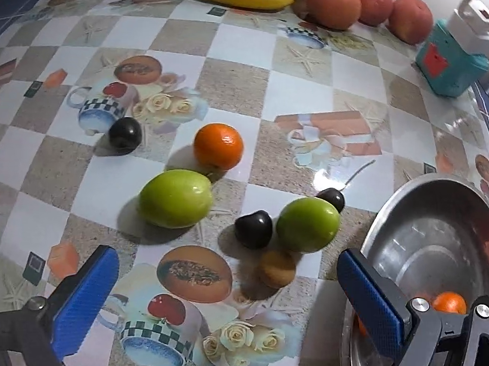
Operator: Any idea how wide the orange at (217, 146) is?
(A) 22 mm
(B) 35 mm
Robot: B
Operator: how far between the steel bowl at (436, 239) and the orange at (217, 146)
(A) 364 mm
(B) 136 mm
(C) 223 mm
(D) 83 mm
Robot: C
Operator: Quick one: depth of the steel bowl?
(A) 628 mm
(B) 185 mm
(C) 341 mm
(D) 101 mm
Robot: B
